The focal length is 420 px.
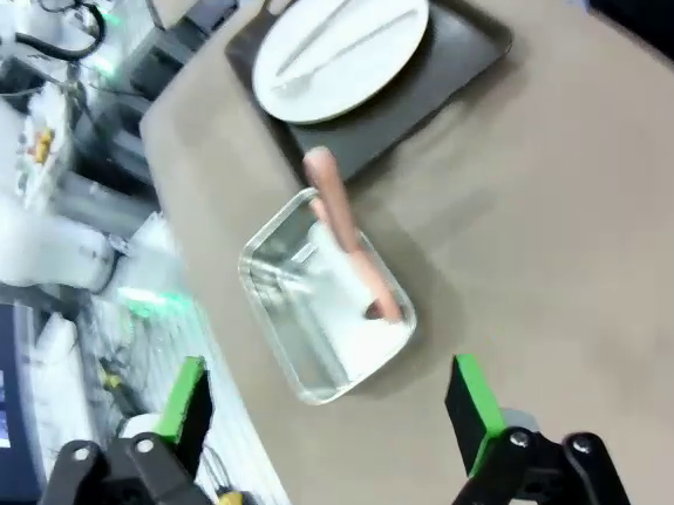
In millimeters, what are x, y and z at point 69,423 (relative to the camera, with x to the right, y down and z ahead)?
(-664, 423, 848)

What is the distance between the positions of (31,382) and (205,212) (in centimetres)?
87.0

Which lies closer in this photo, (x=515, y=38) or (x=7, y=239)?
(x=515, y=38)

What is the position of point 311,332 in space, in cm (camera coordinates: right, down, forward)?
(-2.6, 8.1, 42.9)

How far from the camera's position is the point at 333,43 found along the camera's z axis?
1.676ft

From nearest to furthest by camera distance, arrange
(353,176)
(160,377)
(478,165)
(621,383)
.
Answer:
(621,383), (478,165), (353,176), (160,377)

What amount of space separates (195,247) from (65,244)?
278 millimetres

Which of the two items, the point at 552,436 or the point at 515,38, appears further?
the point at 515,38

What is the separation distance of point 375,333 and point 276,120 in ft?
1.008

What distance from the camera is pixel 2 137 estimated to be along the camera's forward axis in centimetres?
315.8

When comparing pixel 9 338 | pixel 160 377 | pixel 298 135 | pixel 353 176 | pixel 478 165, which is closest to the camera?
pixel 478 165

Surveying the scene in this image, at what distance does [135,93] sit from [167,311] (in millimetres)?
1229

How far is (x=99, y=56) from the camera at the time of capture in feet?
4.848

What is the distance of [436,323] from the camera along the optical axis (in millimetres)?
365

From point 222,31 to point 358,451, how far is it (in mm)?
738

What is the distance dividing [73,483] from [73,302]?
116.4 cm

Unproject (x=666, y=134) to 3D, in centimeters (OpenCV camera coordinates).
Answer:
(29.3, -10.7, 28.7)

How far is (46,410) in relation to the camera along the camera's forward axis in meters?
0.926

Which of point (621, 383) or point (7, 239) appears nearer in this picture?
point (621, 383)

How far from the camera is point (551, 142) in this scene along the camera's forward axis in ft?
1.139

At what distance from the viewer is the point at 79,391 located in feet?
2.796

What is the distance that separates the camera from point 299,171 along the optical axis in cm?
47.3

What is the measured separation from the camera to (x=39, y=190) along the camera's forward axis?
1561 mm
